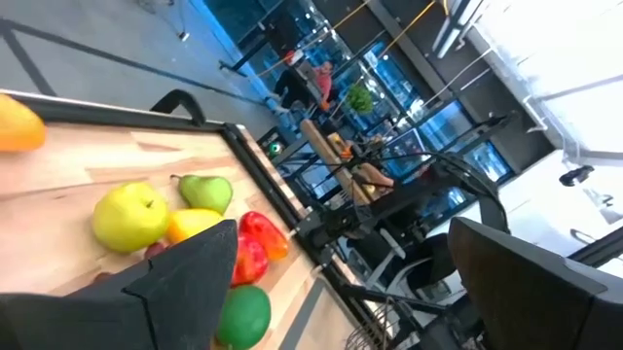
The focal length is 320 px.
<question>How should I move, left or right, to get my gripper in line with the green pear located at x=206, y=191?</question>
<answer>Left.</answer>
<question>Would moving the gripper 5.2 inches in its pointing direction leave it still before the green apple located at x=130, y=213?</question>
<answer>Yes.</answer>
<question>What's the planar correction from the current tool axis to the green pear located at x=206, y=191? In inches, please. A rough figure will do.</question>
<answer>Left 7 inches; down 5 inches.</answer>
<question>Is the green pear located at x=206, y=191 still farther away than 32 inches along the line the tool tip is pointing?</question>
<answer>No.</answer>
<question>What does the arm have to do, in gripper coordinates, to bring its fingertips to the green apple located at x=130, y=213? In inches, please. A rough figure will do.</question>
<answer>Left 8 inches; down 4 inches; forward 8 inches.</answer>
